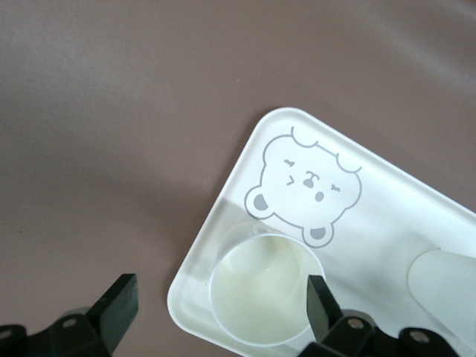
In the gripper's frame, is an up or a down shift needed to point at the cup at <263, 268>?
Down
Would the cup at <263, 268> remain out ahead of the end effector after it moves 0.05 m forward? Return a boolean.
True
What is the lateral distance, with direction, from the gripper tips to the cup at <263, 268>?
Right: 0.031 m
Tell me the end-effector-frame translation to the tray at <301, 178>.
Right: 0.066 m, then up: 0.056 m, then forward: 0.105 m
